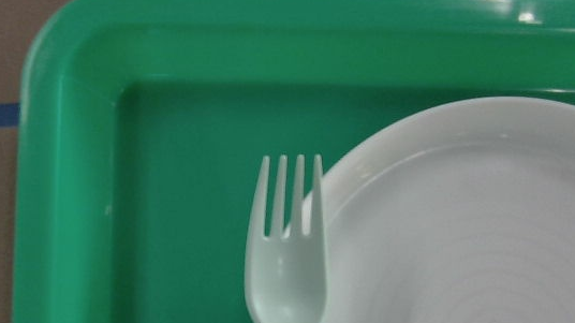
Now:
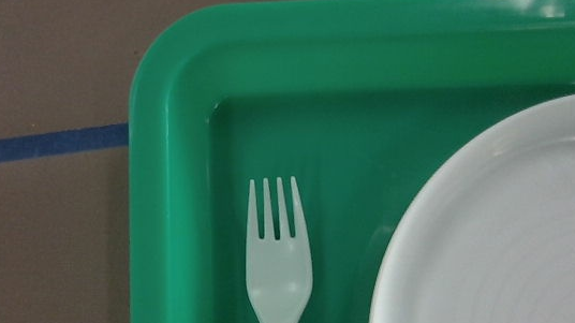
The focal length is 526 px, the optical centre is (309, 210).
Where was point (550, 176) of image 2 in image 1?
[448, 177]
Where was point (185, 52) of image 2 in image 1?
[82, 32]
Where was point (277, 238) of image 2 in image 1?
moved
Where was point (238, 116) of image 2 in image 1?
[146, 101]
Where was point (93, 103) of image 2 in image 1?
[0, 80]
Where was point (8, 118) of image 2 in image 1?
out of view
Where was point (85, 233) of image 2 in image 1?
out of view
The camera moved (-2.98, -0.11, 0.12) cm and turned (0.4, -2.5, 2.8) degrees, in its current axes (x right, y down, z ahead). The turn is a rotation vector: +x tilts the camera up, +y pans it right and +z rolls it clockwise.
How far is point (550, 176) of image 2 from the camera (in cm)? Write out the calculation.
Match in image 1: (448, 177)
Lens distortion: small
Corrected for the turn = (448, 177) rotated by (-0.4, 2.5, -2.8) degrees = (471, 173)
Shift in x = 471 - 550 = -79 px
Pixels from centre = 471 - 309 = 162 px
Depth = (focal length * move right - pixels from centre * move ahead) / shift = (526 * (-2.98) - 162 * 0.12) / (-79) = (-1567.48 - 19.44) / (-79) = -1586.92 / (-79) = 20.1 cm
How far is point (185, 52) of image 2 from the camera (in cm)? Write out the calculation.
Match in image 1: (82, 32)
Lens distortion: small
Corrected for the turn = (82, 32) rotated by (-0.4, 2.5, -2.8) degrees = (101, 50)
Shift in x = 101 - 185 = -84 px
Pixels from centre = 101 - 309 = -208 px
Depth = (focal length * move right - pixels from centre * move ahead) / shift = (526 * (-2.98) - (-208) * 0.12) / (-84) = (-1567.48 - (-24.96)) / (-84) = -1542.52 / (-84) = 18.4 cm
